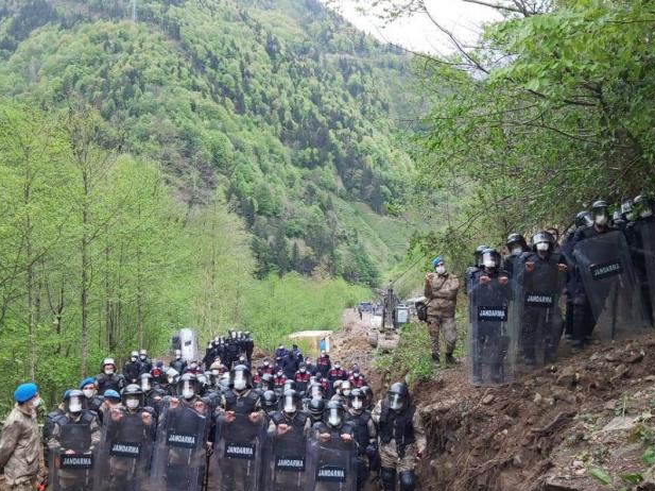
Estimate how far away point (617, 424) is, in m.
6.01
